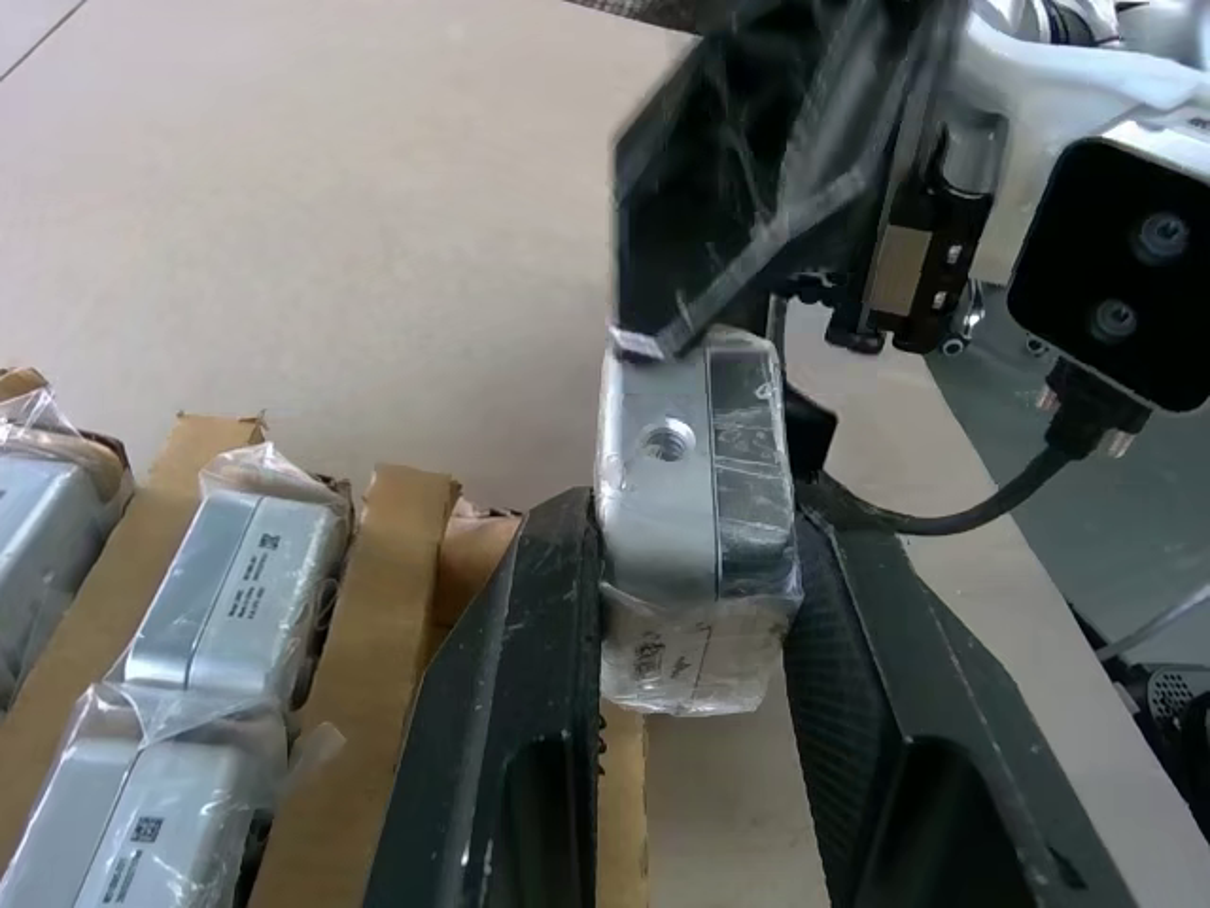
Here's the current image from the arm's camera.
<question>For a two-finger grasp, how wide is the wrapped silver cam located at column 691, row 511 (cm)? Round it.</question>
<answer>Around 2 centimetres</answer>
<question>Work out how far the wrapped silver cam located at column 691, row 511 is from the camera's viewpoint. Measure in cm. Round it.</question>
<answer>Around 8 centimetres</answer>
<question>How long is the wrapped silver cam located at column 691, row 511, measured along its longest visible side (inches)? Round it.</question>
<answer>Around 2 inches</answer>
